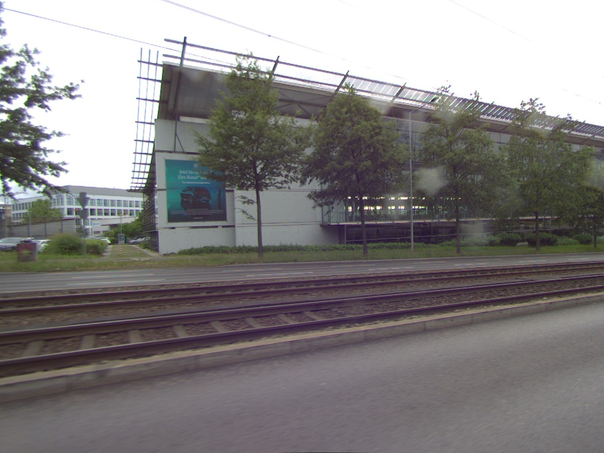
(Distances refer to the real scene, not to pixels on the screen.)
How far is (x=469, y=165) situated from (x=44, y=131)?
27.9 m

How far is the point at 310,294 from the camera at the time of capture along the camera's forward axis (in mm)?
9121

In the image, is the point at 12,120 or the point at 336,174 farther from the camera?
the point at 336,174

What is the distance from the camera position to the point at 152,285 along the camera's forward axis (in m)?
10.6

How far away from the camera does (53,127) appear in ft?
62.3

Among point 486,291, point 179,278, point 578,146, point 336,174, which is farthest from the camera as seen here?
point 578,146

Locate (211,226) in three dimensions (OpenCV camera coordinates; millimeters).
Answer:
(-9330, 39, 39147)

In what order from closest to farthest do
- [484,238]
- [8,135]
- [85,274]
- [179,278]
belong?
[179,278]
[85,274]
[8,135]
[484,238]

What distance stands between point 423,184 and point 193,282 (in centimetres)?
2382

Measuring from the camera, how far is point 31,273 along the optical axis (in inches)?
638

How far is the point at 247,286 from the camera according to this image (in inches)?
416

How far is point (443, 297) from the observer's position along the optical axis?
861 centimetres

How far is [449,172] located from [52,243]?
100.0 ft

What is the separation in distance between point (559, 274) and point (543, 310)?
7.92 metres

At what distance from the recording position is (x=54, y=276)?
14.7 meters

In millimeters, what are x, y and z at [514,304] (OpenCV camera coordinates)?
(3932, 1383, 6613)

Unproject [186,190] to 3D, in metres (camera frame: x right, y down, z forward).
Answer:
(-11.52, -3.46, 38.10)

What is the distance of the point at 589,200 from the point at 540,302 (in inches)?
1760

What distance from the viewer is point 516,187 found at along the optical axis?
34.9 metres

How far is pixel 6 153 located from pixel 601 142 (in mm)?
86500

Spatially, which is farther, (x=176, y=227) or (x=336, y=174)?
(x=176, y=227)

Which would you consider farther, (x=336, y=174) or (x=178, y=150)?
(x=178, y=150)

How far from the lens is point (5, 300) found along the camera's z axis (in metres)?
8.30
